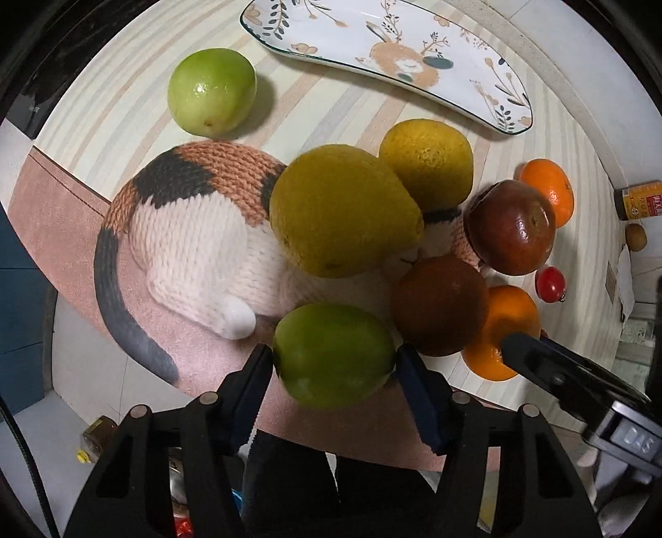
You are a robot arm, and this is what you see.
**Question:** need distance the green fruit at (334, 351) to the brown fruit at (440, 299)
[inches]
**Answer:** Approximately 2.1 in.

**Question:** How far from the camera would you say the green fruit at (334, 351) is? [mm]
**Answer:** Approximately 99 mm.

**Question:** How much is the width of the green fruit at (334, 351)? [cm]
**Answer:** Approximately 5.4 cm.

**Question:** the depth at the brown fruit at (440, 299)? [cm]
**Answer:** Approximately 11.0 cm.

